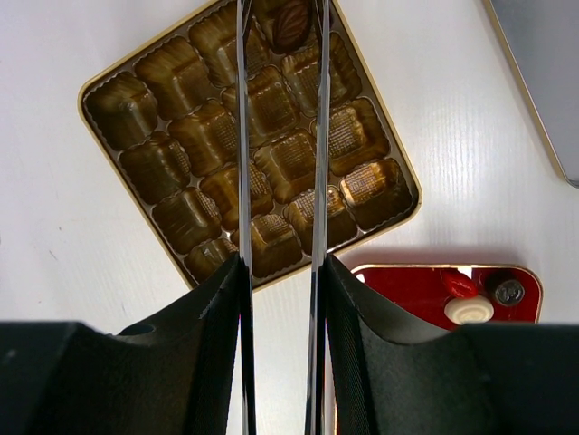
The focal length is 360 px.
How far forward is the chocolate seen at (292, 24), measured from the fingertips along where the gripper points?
That'd be 173 mm.
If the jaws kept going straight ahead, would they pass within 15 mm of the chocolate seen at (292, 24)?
no
